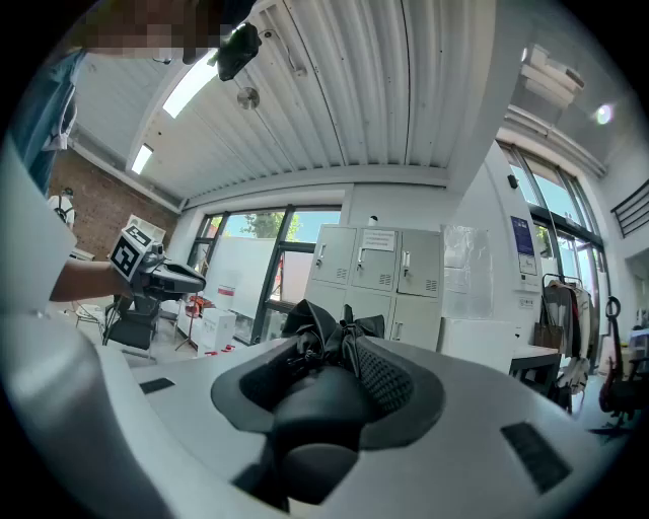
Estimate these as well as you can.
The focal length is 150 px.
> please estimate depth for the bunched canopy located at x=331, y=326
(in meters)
~0.111 meters.
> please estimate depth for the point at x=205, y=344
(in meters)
~1.408 meters.
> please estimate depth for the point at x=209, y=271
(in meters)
~2.691 meters.
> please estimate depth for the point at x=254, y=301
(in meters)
~2.137 meters.
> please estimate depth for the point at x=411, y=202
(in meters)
~1.619 meters.
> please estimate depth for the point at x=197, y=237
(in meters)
~3.205 meters.
